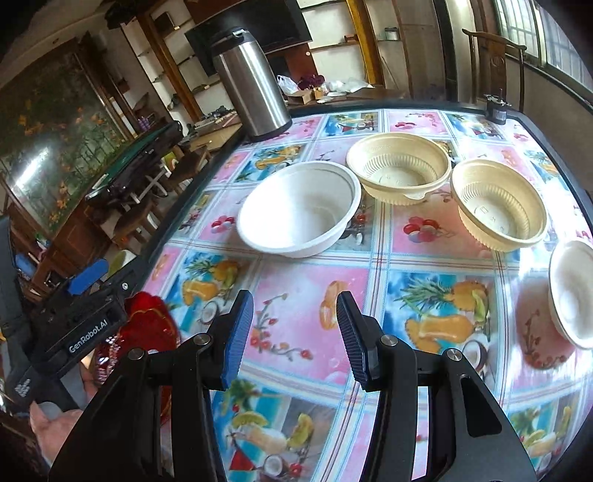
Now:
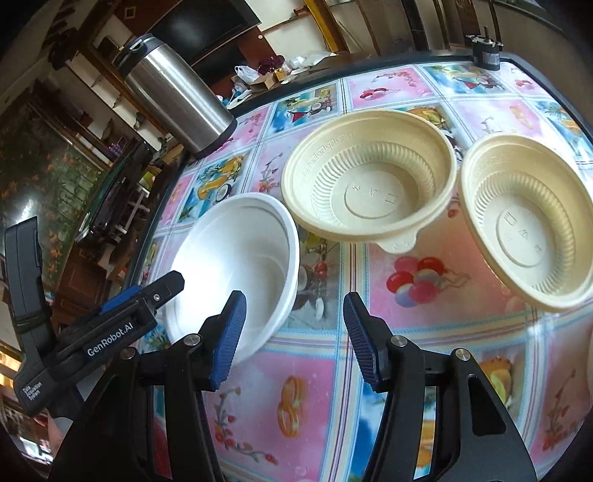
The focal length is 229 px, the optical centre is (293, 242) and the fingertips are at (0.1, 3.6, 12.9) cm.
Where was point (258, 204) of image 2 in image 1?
[329, 168]
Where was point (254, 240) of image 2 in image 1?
[315, 195]
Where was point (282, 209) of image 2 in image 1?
[350, 171]
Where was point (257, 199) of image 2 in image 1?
[330, 164]
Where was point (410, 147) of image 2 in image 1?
[425, 160]
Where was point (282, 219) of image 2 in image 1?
[350, 177]
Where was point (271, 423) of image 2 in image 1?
[312, 320]
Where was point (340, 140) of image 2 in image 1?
[381, 147]
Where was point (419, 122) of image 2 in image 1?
[434, 146]
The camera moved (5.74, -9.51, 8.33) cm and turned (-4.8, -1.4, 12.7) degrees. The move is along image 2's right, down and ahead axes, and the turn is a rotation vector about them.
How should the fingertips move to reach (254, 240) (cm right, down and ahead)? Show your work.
In image 1: (315, 195)
Lens distortion: small
Corrected for the turn = (315, 195) rotated by (4.8, 1.4, -12.7) degrees = (308, 170)
Shift in y = 170 - 240 = -70 px
Pixels from centre = 170 - 242 = -72 px
Depth = (focal length * move down - pixels from centre * move ahead) / shift = (229 * (-9.51) - (-72) * 8.33) / (-70) = (-2177.79 - (-599.76)) / (-70) = -1578.03 / (-70) = 22.5 cm
Right of the camera = (x - centre x) * depth / focal length = (254 - 293) * 22.5 / 229 = -3.8 cm
Down from the camera = (y - centre y) * depth / focal length = (240 - 242) * 22.5 / 229 = -0.2 cm
Offset = (right, down, depth) - fingertips = (-3.8, -0.2, 22.5) - (0.1, 3.6, 12.9) = (-3.9, -3.8, 9.6) cm
Between the fingers? no
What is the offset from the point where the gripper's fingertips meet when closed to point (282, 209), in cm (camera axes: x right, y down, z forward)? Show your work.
In image 1: (350, 171)
Lens distortion: too large to triangulate
Depth ~ 16.5 cm
Right of the camera = (x - centre x) * depth / focal length = (282 - 293) * 16.5 / 229 = -0.8 cm
Down from the camera = (y - centre y) * depth / focal length = (209 - 242) * 16.5 / 229 = -2.4 cm
Offset = (right, down, depth) - fingertips = (-0.8, -2.4, 16.5) - (0.1, 3.6, 12.9) = (-0.9, -6.0, 3.6) cm
Between the fingers? no
